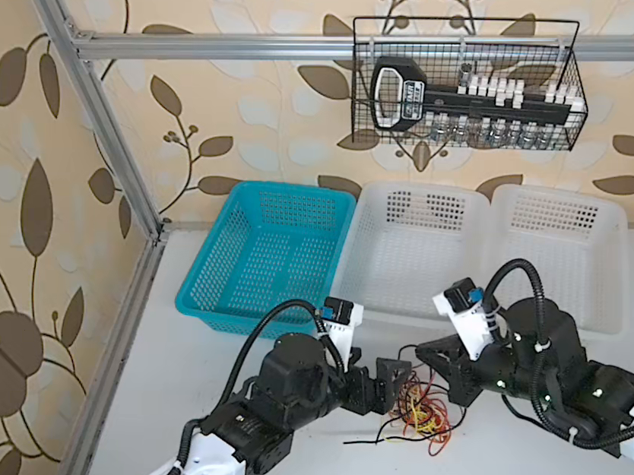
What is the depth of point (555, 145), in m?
0.90
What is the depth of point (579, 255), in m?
1.17
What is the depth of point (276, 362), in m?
0.60
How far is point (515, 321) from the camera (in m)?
0.60
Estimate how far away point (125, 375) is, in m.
1.01
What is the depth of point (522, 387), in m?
0.61
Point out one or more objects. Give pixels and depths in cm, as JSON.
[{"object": "back black wire basket", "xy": [418, 81], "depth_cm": 83.1}, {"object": "aluminium frame", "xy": [96, 90], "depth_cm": 99.8}, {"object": "black tool with vials", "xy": [488, 109], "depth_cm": 83.8}]
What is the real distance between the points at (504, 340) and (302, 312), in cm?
26.5
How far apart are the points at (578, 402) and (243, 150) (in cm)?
81.5
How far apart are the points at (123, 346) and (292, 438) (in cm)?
59.5
